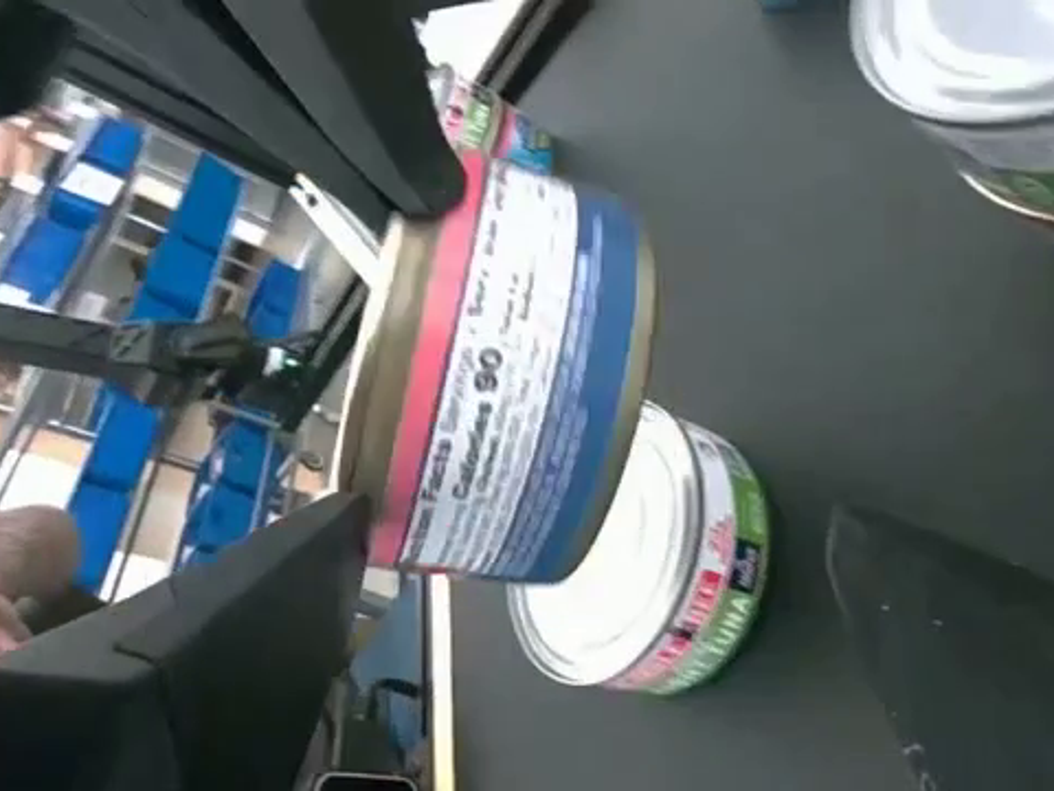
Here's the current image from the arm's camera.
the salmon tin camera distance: 107 millimeters
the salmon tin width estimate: 44 millimeters
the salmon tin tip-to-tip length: 69 millimeters
